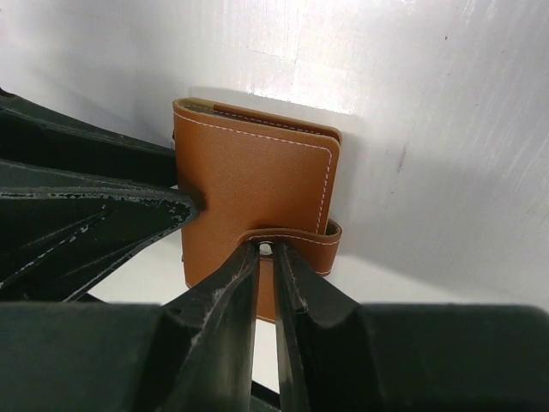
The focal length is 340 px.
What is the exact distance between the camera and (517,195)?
12.6cm

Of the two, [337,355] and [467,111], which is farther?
[467,111]

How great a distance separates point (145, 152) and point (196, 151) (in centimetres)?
2.9

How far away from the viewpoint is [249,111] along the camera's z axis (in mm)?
144

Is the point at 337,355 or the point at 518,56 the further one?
the point at 518,56

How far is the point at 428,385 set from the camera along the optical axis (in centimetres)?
2.8

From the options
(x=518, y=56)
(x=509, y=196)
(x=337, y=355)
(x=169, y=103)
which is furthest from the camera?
(x=169, y=103)

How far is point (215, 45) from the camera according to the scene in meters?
0.141

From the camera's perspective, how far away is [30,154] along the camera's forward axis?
0.139 m

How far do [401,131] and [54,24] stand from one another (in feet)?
0.571

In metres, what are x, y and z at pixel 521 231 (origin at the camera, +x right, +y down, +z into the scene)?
(0.097, 0.011, 0.131)

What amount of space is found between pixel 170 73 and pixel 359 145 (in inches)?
3.66

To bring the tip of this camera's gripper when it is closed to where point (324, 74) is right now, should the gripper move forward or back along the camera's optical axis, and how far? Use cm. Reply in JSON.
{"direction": "back", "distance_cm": 1.9}

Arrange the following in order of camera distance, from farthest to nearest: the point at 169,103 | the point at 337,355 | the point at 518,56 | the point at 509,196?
1. the point at 169,103
2. the point at 509,196
3. the point at 518,56
4. the point at 337,355

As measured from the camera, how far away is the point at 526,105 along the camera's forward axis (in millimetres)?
112

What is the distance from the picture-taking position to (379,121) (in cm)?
13.1

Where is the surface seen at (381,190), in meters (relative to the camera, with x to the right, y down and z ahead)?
(0.046, -0.006, 0.144)

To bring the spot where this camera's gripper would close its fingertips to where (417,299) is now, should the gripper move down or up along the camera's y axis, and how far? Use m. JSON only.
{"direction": "down", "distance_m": 0.028}

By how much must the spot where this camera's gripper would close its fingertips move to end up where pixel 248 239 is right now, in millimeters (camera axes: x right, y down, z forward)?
(-10, -2, 8)

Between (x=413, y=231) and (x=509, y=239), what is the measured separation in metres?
0.036

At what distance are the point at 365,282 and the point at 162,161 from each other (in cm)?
11.8

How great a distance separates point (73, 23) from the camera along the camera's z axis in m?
0.161

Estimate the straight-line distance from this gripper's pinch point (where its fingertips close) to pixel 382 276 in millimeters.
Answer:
60

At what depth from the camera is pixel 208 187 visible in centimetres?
15.5

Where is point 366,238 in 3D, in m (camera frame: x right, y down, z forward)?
(0.044, 0.016, 0.158)

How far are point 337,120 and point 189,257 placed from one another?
104mm

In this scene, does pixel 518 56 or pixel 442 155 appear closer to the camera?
pixel 518 56
